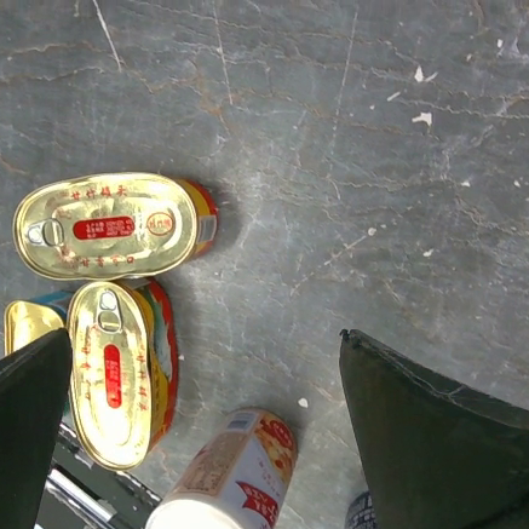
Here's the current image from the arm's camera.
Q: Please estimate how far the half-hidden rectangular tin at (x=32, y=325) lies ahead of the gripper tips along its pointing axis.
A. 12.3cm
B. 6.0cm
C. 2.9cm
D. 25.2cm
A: A
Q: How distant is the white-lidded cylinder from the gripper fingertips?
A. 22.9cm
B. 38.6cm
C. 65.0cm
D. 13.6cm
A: D
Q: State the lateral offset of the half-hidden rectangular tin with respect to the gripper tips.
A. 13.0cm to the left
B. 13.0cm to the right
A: A
